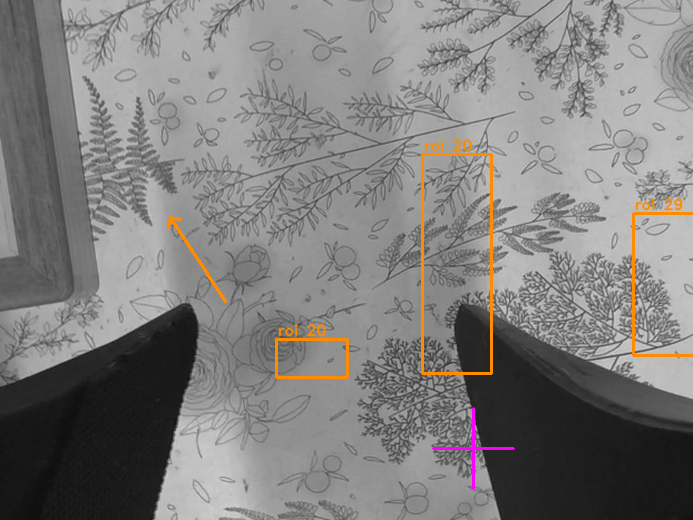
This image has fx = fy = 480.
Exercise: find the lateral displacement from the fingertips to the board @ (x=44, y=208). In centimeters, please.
The side offset from the fingertips to the board @ (x=44, y=208) works out to 12.2 cm left.
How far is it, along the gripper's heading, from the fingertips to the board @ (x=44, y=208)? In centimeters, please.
Projected onto the approach axis, the distance from the fingertips to the board @ (x=44, y=208) comes to 6.6 cm.
